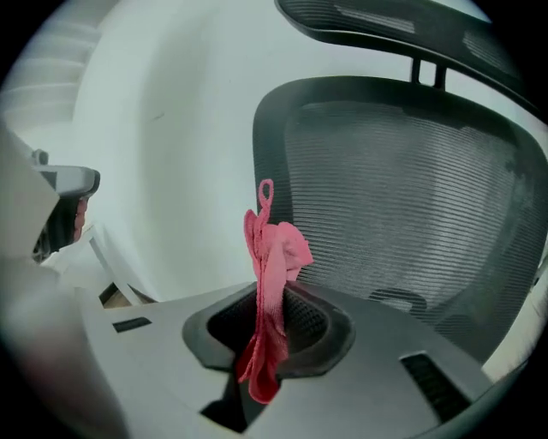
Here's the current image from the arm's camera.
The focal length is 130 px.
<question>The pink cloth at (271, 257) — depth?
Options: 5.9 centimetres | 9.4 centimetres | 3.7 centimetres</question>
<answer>9.4 centimetres</answer>
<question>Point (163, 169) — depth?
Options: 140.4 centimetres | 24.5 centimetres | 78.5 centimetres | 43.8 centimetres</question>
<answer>24.5 centimetres</answer>
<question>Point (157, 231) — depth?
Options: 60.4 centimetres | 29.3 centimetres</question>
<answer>29.3 centimetres</answer>
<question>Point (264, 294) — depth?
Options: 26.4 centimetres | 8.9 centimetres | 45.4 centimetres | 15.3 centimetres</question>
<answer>8.9 centimetres</answer>
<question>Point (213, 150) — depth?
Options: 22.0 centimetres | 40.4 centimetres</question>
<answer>22.0 centimetres</answer>
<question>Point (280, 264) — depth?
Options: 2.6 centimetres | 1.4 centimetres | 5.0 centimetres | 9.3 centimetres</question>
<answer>9.3 centimetres</answer>
